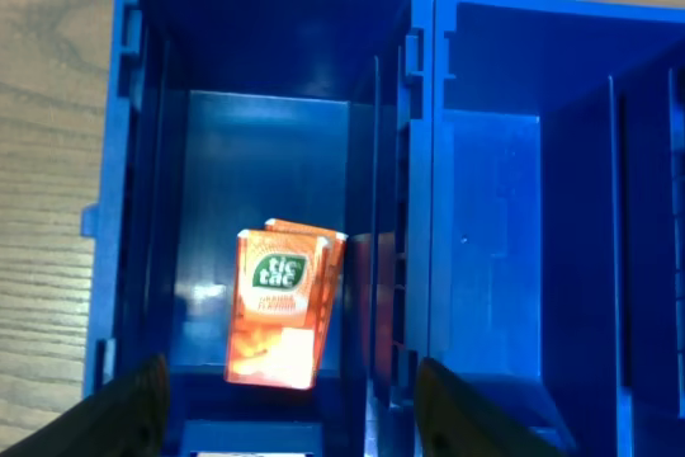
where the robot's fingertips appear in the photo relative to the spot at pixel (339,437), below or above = above
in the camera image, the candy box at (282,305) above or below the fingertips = above
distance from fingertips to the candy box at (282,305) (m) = 0.057
